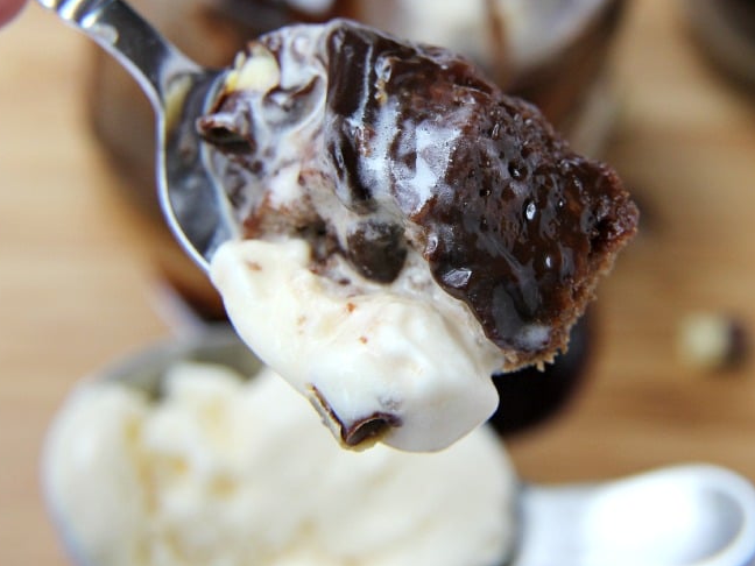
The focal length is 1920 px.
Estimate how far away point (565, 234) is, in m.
0.175
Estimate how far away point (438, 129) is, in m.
0.173
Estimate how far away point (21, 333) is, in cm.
26.4
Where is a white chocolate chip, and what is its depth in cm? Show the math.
Location: (710, 340)
Endpoints: (676, 337), (746, 345)
Apparent size = √((746 − 676)² + (345 − 337)²) = 70 px
True size ≈ 1.0 cm
Depth = focal length × true size ÷ apparent size = 1920 × 1.0 ÷ 70 = 27.4 cm
